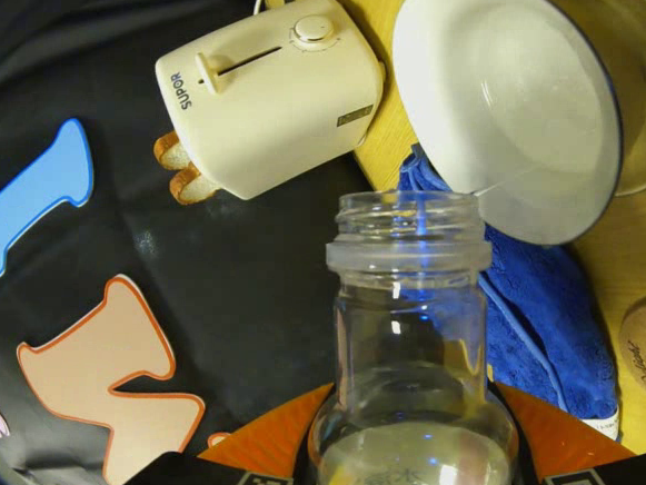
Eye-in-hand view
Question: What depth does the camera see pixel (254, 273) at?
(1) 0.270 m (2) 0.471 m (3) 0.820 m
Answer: 2

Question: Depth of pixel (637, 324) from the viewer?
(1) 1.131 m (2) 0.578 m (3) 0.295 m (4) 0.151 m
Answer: 4

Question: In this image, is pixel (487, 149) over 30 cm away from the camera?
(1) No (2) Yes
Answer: 1

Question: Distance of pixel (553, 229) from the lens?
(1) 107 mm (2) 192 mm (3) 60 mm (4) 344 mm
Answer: 1

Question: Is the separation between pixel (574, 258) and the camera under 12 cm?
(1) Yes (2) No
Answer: 2

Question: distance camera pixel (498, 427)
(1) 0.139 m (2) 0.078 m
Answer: 2

